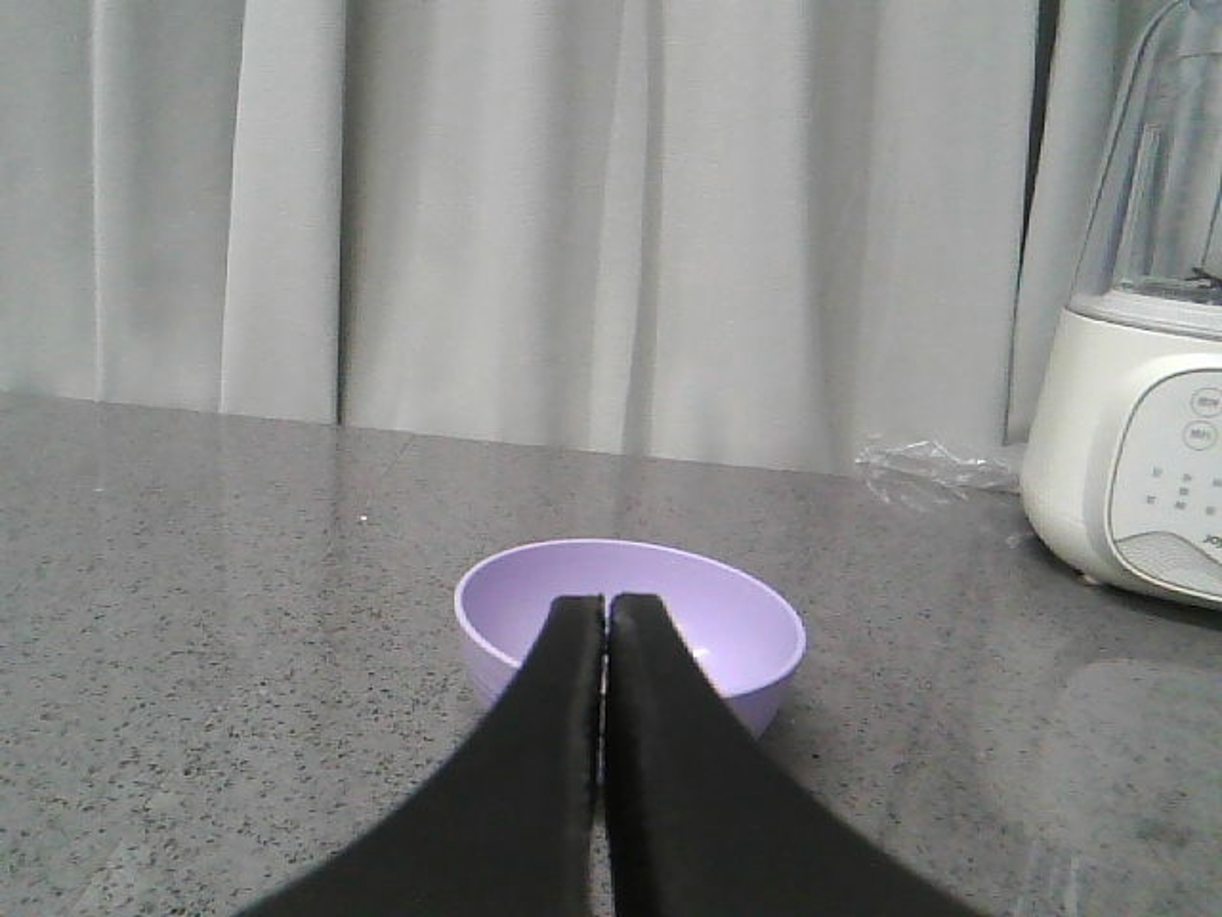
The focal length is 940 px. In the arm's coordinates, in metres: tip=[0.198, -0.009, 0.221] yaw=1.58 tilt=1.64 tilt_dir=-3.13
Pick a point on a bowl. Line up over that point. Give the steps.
Bowl: at (718, 619)
Going straight down, the gripper lands: below the image
Gap right in the image ≈ 0.071 m
Gap up in the image ≈ 0.258 m
Image right, in the arm's axes = (cos(yaw), sin(yaw)) = (cos(1.58), sin(1.58)) = (-0.009, 1.000)
Image up, in the arm's axes = (-sin(yaw), cos(yaw)) = (-1.000, -0.009)
Move = gap right × image right + gap up × image up = 0.071 × (-0.009, 1.000) + 0.258 × (-1.000, -0.009) = (-0.259, 0.069) m
Goal = tip + move = (0.198, -0.009) + (-0.259, 0.069) = (-0.061, 0.060) m
Length of the move = √((-0.259)² + 0.069²) = 0.268 m
Lined up already (within 0.02 m)? 0.268 ≥ 0.02, so no
